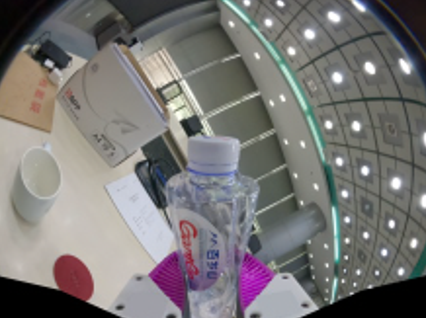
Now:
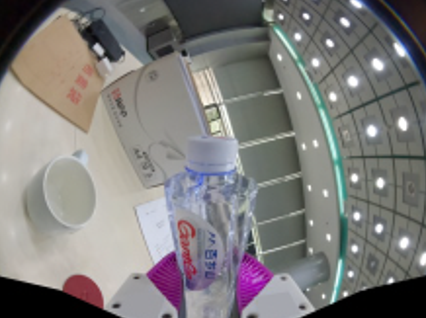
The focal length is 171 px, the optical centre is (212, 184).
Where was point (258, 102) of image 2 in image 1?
[218, 69]
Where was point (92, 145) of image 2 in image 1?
[57, 141]
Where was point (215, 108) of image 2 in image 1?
[176, 84]
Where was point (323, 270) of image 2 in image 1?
[318, 219]
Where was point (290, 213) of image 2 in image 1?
[272, 170]
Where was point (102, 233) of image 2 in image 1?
[78, 213]
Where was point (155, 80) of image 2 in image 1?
[97, 71]
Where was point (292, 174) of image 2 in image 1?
[265, 132]
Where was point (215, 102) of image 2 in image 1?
[175, 79]
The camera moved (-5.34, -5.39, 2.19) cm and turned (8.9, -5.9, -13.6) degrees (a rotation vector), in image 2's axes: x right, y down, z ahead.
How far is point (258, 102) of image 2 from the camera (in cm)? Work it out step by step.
Same point in image 1: (218, 69)
Lens distortion: too large to triangulate
Depth by eye ≈ 452.6 cm
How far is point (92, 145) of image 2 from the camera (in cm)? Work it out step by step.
Same point in image 1: (57, 141)
Lens distortion: too large to triangulate
Depth by eye ≈ 29.1 cm
